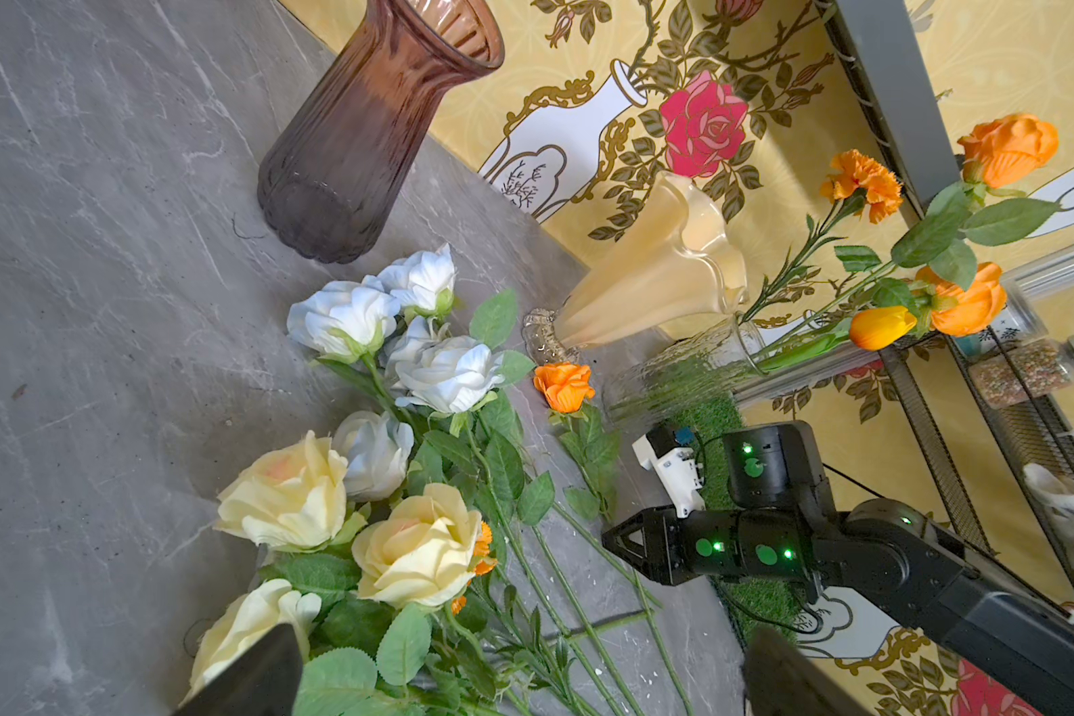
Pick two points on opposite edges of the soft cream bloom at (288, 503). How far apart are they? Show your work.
True span ~ 5.8 cm
Edges: (256, 461), (320, 545)
Span in pixels = sqrt((320 - 256)**2 + (545 - 461)**2) = 106 px
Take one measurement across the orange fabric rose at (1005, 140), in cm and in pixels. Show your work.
True span ~ 5.8 cm
Edges: (999, 119), (1018, 180)
Span in pixels = sqrt((1018 - 999)**2 + (180 - 119)**2) = 64 px
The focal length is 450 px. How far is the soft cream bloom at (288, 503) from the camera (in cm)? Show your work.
Distance from the camera = focal length * true span / span in pixels = 450 * 5.8 / 106 = 24.6 cm
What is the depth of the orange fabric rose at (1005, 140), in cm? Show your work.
Distance from the camera = focal length * true span / span in pixels = 450 * 5.8 / 64 = 40.8 cm
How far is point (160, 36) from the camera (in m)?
0.377
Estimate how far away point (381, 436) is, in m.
0.318
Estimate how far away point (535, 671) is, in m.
0.370
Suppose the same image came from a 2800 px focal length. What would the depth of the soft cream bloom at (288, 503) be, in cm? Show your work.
Distance from the camera = focal length * true span / span in pixels = 2800 * 5.8 / 106 = 153.2 cm
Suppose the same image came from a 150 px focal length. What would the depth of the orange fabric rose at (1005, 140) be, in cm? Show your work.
Distance from the camera = focal length * true span / span in pixels = 150 * 5.8 / 64 = 13.6 cm
